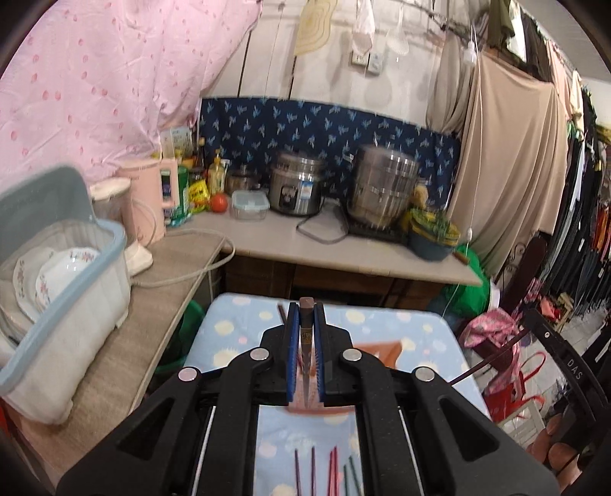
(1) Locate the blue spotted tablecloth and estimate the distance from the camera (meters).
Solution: (237,336), 0.491 metres
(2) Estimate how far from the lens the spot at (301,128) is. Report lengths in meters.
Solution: 1.081
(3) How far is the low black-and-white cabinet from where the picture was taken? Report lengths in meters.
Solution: No low black-and-white cabinet in view
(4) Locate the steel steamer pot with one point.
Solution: (384,183)
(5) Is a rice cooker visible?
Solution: Yes
